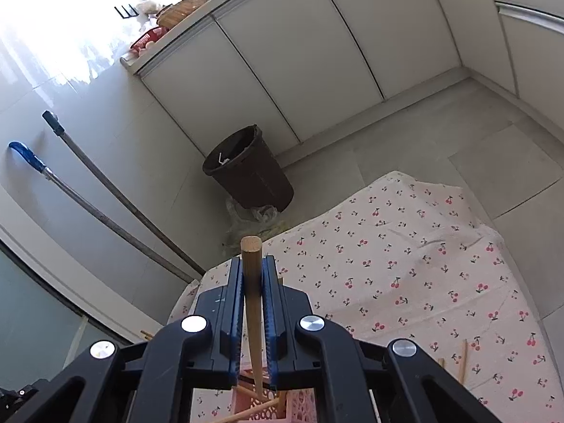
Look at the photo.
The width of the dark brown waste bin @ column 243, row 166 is 21.1 centimeters.
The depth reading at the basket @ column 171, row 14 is 102.3 centimeters.
